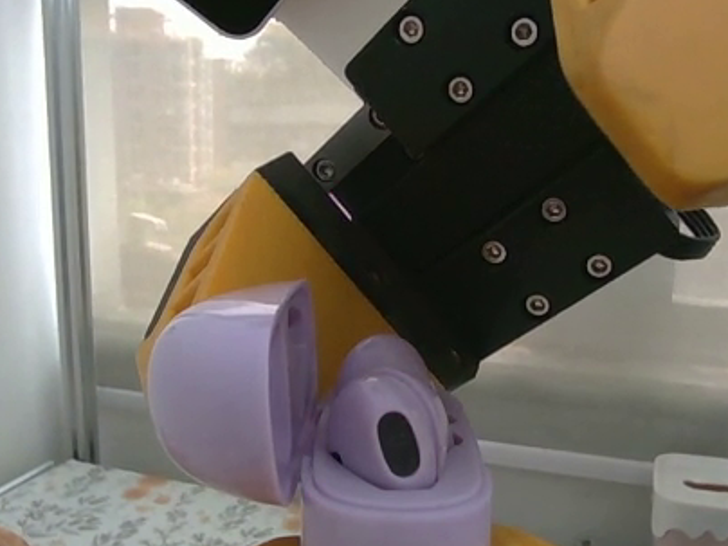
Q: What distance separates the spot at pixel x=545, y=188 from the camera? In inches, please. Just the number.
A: 5.6
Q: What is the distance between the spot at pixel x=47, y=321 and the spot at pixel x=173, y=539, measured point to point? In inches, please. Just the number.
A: 14.3
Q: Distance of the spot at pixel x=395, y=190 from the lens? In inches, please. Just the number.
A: 6.1
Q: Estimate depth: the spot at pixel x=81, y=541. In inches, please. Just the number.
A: 27.8
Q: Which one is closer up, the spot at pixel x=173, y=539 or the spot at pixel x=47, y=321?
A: spot at pixel x=173, y=539
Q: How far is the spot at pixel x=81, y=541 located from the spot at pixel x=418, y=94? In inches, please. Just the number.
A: 27.8
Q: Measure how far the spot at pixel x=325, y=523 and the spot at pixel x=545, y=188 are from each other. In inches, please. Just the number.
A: 3.7
